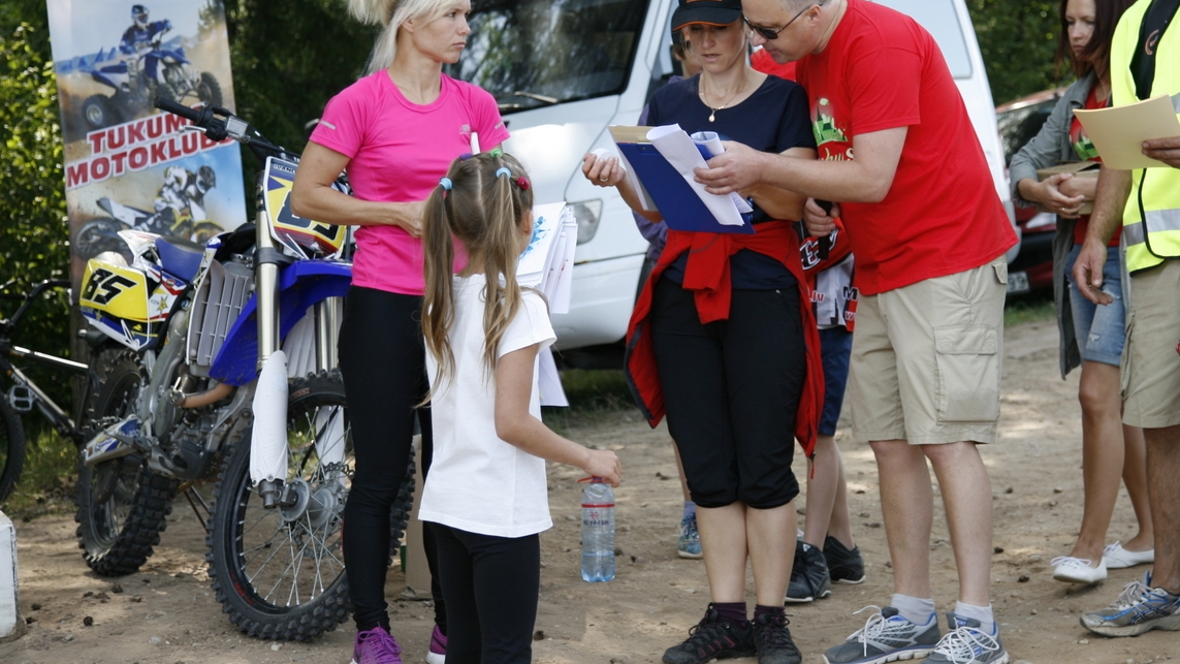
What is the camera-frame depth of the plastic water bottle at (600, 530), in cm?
545.7
